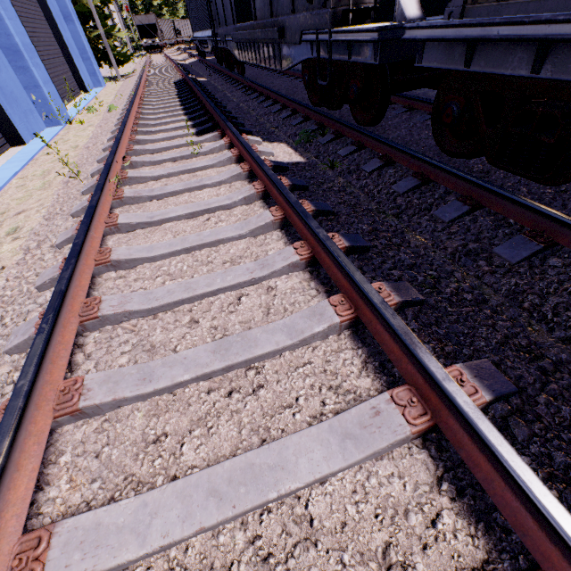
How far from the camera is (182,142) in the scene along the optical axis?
5699mm

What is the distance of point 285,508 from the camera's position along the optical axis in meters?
1.32

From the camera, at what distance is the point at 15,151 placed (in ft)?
22.8

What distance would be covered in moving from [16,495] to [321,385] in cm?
155

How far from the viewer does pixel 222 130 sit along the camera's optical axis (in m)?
5.77

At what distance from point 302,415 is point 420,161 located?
353 cm

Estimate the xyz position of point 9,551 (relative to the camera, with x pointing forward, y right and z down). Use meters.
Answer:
(1.17, -1.13, 1.09)

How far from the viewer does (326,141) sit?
518cm

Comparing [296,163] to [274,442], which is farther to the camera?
[296,163]

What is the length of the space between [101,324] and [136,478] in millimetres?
1230

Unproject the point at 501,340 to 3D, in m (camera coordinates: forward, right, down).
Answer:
(1.91, 1.45, 0.37)

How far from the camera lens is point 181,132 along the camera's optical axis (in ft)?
20.6

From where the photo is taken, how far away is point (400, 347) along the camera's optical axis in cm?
166

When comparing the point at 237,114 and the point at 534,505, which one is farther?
the point at 237,114

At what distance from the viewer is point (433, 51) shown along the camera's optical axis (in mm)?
3123

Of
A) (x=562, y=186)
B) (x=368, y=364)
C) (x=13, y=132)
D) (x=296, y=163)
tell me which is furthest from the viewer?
(x=13, y=132)

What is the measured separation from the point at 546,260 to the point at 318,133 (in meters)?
4.33

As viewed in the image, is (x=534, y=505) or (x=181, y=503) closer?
(x=534, y=505)

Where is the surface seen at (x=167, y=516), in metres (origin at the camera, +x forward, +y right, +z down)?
(1.28, -0.53, 1.03)

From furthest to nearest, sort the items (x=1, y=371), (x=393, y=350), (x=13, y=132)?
(x=13, y=132) > (x=1, y=371) > (x=393, y=350)

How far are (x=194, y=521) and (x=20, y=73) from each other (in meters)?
11.8

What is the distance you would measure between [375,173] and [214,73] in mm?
16080

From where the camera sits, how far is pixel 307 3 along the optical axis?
4695 millimetres
